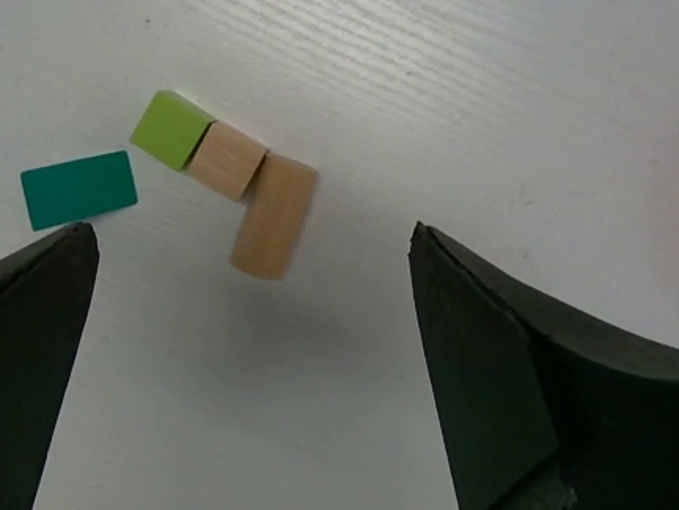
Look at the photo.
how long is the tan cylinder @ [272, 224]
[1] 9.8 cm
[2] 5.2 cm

[2]

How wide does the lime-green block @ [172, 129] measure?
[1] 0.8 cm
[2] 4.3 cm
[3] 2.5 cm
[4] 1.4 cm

[3]

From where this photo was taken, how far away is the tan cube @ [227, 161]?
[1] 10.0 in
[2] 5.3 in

[1]

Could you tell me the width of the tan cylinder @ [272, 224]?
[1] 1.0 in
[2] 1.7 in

[1]

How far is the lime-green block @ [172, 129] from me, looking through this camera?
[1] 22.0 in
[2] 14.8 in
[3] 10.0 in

[3]

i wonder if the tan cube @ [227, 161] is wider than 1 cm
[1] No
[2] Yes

[2]

